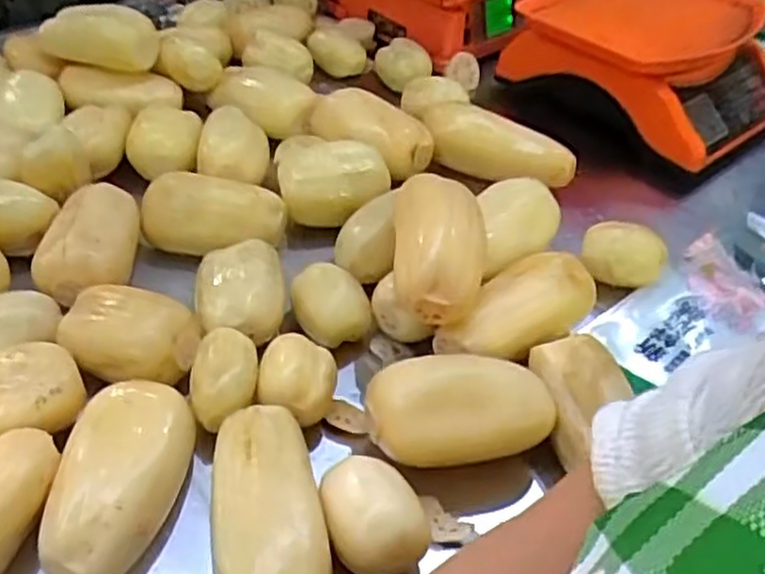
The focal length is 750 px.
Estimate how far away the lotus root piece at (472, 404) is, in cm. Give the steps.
Endpoints: (370, 431), (555, 405)
Real size ≈ 14.3 cm
Size in pixels = √((555 − 370)² + (431 − 405)²) = 187 px
Depth = focal length × real size / size in pixels = 750 × 14.3 / 187 = 57.4 cm
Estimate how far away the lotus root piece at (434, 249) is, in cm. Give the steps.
Endpoints: (435, 174), (435, 325)
Real size ≈ 12.9 cm
Size in pixels = 325 − 174 = 151 px
Depth = focal length × real size / size in pixels = 750 × 12.9 / 151 = 64.1 cm
